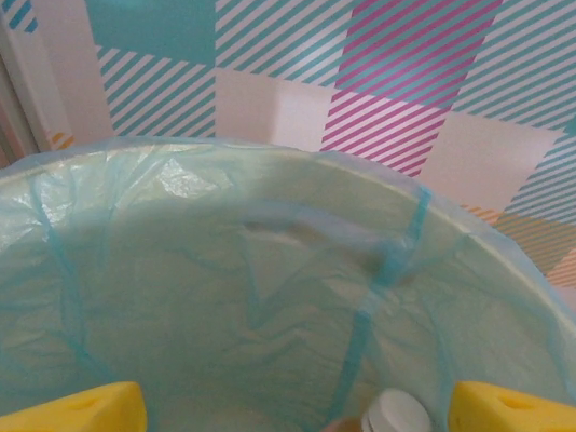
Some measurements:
Input: What's the sideways direction that gets the gripper in line with the light blue-green bag at column 225, row 308?
(A) left
(B) right
Output: A
Input: In terms of horizontal position, is the white cap at column 399, row 420 to the right of the gripper?
(A) Yes
(B) No
Output: A
Input: Considering only the vertical axis of the image, is the white cap at column 399, row 420 down or up from the light blue-green bag at column 225, row 308?
(A) down
(B) up
Output: A
